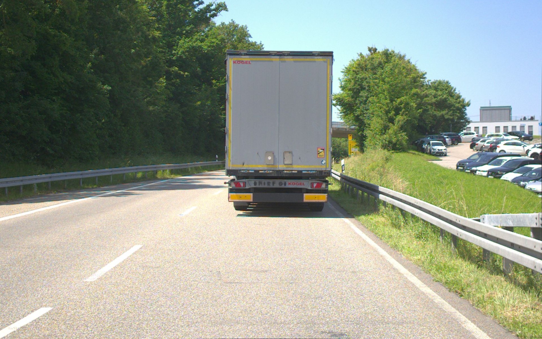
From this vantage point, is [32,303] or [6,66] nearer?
[32,303]

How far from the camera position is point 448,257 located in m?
14.2

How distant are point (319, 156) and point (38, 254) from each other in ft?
30.5

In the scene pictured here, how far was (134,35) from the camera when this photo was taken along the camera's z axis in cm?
6245

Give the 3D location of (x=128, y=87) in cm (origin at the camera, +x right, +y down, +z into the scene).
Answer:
(-931, -515, 6398)

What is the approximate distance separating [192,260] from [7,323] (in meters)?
5.35

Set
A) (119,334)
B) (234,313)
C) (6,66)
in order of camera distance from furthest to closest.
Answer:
(6,66) > (234,313) > (119,334)

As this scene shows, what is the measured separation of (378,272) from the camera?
12.7 meters

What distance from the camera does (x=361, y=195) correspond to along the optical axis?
108 ft

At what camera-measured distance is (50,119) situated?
159 feet

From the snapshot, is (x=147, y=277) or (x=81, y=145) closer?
(x=147, y=277)

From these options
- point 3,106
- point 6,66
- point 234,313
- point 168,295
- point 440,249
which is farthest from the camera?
point 3,106

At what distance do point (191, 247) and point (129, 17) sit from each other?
5066 centimetres

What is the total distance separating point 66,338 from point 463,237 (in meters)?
7.48

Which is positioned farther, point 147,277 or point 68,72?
point 68,72

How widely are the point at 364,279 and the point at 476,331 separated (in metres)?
3.58

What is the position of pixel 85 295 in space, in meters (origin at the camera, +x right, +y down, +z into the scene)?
(-1.96, 1.37, 10.33)

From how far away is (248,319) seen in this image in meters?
8.99

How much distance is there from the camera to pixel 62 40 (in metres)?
49.5

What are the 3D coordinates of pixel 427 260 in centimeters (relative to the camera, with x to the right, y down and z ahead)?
(225, 133, 1373)

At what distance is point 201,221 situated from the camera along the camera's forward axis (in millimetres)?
21319

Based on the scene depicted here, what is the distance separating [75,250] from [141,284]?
4055mm

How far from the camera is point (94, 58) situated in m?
54.8
